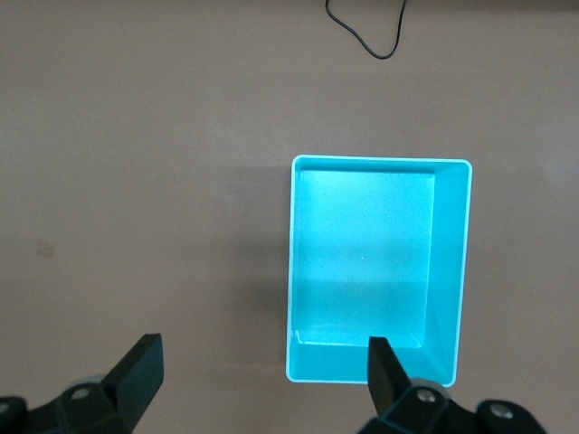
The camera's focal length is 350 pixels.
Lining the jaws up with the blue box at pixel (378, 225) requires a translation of 157 mm right and 0 mm up.
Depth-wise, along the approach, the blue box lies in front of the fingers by 411 mm.
